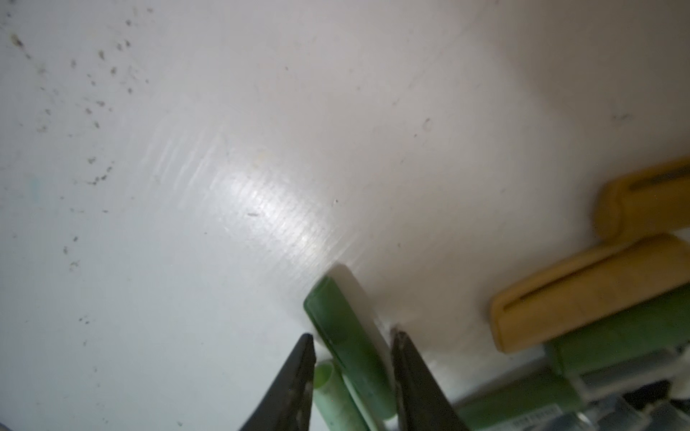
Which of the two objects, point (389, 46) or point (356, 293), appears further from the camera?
point (356, 293)

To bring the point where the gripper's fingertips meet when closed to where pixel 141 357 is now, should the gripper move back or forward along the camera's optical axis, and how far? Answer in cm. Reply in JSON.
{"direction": "forward", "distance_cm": 2.5}

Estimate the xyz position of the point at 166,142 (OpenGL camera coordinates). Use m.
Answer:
(-0.068, 0.023, -0.087)

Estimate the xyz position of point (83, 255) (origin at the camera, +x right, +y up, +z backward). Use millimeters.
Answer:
(-119, -19, -106)

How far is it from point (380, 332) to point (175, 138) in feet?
0.340

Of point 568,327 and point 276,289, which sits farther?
point 276,289

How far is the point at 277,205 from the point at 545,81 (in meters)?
0.091

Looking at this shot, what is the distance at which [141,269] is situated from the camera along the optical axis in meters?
0.104

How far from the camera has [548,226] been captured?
0.257ft

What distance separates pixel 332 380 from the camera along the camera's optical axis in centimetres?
9.8

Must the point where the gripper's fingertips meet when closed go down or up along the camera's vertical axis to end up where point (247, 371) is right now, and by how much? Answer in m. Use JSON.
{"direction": "down", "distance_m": 0.021}

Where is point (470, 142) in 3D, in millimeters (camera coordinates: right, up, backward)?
(36, 19, -75)

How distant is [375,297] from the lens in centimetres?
9.4

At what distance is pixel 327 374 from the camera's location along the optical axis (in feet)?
0.325

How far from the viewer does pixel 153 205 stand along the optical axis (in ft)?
0.312

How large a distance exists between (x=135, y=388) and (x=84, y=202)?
0.094 m

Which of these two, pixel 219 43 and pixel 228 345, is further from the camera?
pixel 228 345

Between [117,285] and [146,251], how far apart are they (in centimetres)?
2.6

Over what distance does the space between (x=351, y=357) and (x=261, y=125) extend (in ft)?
0.277

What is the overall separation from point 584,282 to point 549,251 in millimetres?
12

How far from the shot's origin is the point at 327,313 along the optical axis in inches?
3.43

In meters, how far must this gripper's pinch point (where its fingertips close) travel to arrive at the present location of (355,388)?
0.018

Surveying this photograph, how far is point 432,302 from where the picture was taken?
0.091 meters

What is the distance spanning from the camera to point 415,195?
0.081 metres

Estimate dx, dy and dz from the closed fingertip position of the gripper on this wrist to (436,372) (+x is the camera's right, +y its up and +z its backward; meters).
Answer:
(0.035, -0.013, -0.005)
